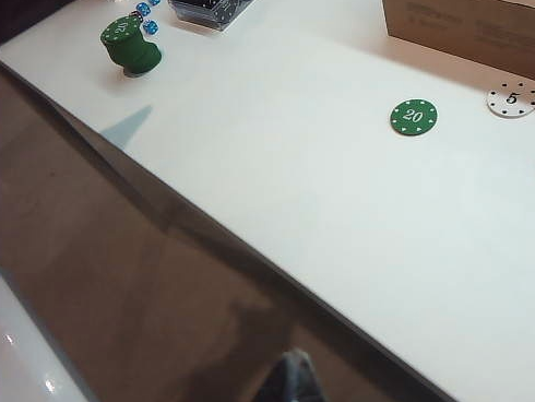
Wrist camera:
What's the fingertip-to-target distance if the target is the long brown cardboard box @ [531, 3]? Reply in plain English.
The gap from the gripper tips to the long brown cardboard box @ [531, 3] is around 0.343 m.

